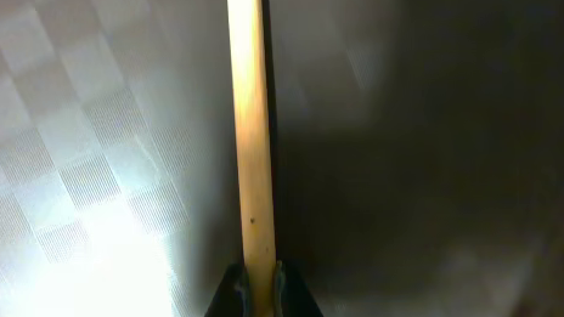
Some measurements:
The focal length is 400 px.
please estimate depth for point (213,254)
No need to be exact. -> Point (213,254) sits about 10 cm away.
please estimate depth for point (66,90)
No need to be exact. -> Point (66,90) sits about 9 cm away.
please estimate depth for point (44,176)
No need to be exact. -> Point (44,176) sits about 9 cm away.
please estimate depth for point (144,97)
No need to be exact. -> Point (144,97) sits about 9 cm away.
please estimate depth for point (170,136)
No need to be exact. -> Point (170,136) sits about 9 cm away.
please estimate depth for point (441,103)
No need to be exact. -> Point (441,103) sits about 9 cm away.
